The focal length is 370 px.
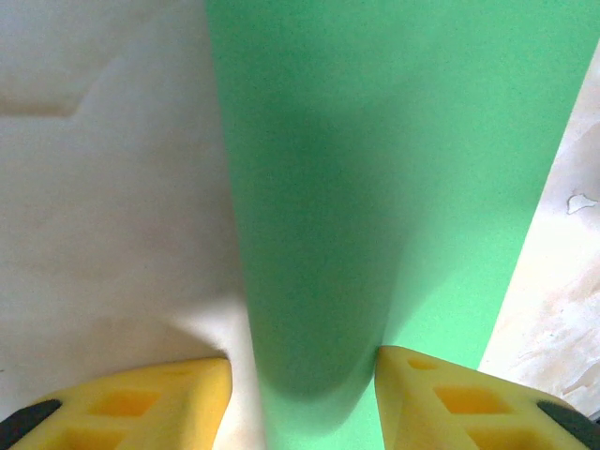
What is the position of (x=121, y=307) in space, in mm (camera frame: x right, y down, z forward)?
(-32, 15, 69)

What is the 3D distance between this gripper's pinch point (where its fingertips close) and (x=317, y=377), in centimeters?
1.0

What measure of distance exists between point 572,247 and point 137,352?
0.455 ft

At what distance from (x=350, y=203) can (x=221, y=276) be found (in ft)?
0.099

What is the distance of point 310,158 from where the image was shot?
0.067 meters

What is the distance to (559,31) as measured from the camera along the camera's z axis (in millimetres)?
74

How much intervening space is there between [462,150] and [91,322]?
8.4 cm

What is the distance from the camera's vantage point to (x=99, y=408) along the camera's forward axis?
6.5 cm

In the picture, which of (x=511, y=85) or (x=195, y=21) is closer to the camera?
(x=195, y=21)

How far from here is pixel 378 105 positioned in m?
0.067

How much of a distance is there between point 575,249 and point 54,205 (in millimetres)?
152

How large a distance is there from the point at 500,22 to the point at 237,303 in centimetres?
7.5

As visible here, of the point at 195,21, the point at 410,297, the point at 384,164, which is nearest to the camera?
the point at 195,21

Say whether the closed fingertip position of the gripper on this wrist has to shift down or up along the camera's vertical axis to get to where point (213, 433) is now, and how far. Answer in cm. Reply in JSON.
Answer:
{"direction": "down", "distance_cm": 1.8}

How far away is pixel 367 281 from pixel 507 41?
0.191ft

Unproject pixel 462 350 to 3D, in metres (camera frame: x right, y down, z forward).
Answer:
(0.061, 0.044, 0.133)

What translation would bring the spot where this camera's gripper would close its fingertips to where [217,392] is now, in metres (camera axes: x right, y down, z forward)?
(-0.019, 0.006, -0.004)

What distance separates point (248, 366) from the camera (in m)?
0.092

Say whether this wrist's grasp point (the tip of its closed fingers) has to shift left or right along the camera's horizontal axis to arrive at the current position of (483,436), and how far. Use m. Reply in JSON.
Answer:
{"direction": "right", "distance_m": 0.030}

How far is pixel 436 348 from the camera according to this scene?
0.124 m

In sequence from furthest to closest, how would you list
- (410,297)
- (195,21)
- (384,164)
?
(410,297)
(384,164)
(195,21)

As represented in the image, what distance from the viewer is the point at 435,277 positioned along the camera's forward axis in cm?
10.2

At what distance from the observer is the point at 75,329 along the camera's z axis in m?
0.068

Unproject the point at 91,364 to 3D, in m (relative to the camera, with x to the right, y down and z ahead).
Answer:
(-0.040, 0.027, 0.073)

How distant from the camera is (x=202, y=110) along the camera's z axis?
0.056m

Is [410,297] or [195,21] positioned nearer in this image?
[195,21]

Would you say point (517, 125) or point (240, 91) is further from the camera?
point (517, 125)
